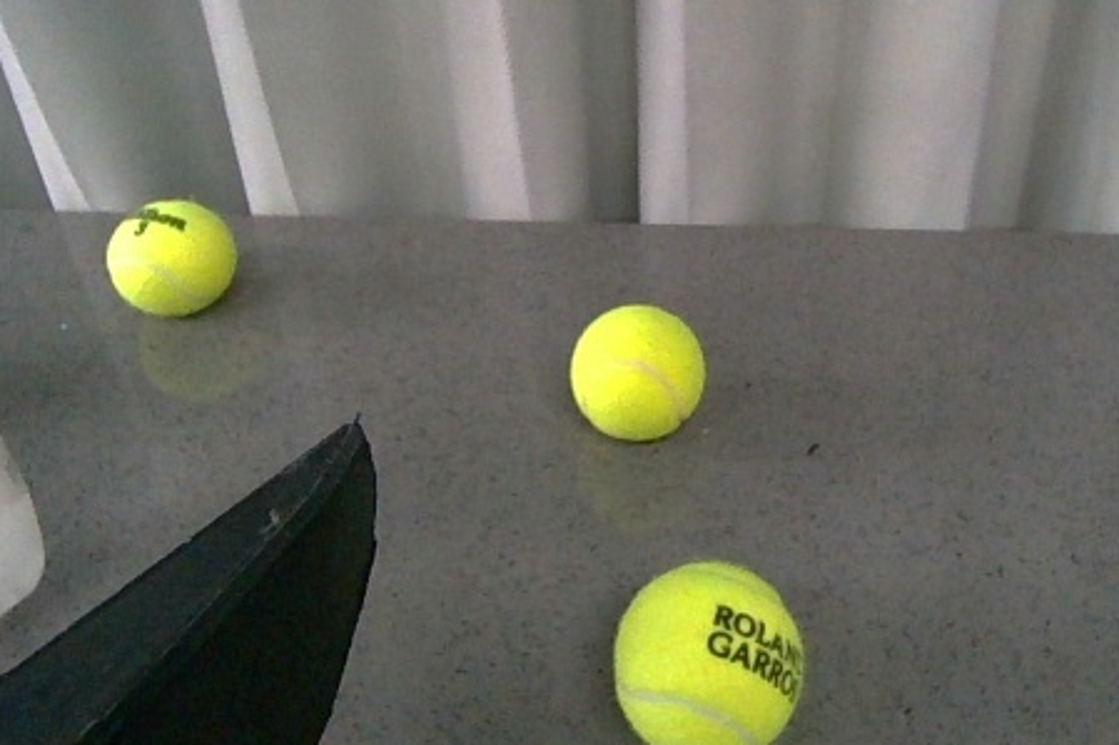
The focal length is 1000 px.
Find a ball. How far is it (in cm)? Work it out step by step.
Position in the image: (709, 661)
Opposite edges: (621, 707), (792, 622)
Size in the image = √((792 - 621)² + (707 - 622)²) = 191 px
Real size ≈ 6.7 cm
Distance from the camera = focal length × real size / size in the image = 1000 × 6.7 / 191 = 35.1 cm
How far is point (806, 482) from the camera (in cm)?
48.5
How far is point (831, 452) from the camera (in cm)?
50.3
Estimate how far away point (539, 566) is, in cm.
43.7
